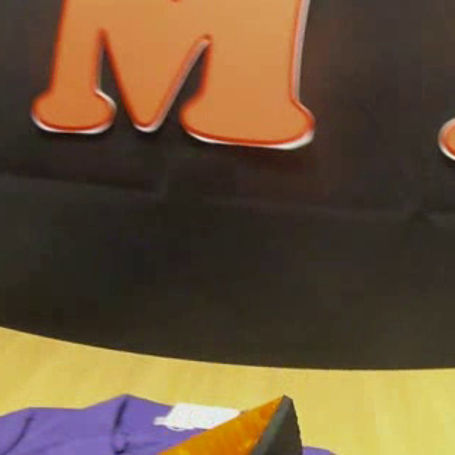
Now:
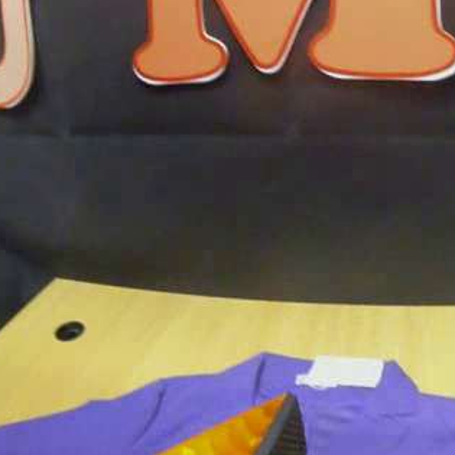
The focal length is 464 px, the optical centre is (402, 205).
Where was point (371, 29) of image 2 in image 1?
[236, 99]
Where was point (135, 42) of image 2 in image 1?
[38, 89]
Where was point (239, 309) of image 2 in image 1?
[108, 357]
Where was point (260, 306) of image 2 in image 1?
[128, 356]
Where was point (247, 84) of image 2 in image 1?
[128, 139]
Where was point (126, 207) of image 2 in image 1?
[12, 245]
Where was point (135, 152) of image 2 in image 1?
[25, 192]
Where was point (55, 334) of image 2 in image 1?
out of view
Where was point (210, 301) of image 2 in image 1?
[81, 347]
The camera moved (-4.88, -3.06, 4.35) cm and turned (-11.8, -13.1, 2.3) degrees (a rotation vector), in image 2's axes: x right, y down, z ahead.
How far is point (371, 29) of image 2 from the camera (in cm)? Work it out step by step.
Same point in image 1: (236, 99)
Lens distortion: too large to triangulate
Depth by eye ≈ 41.2 cm
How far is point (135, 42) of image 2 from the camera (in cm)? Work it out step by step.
Same point in image 1: (38, 89)
Lens distortion: too large to triangulate
Depth by eye ≈ 41.4 cm
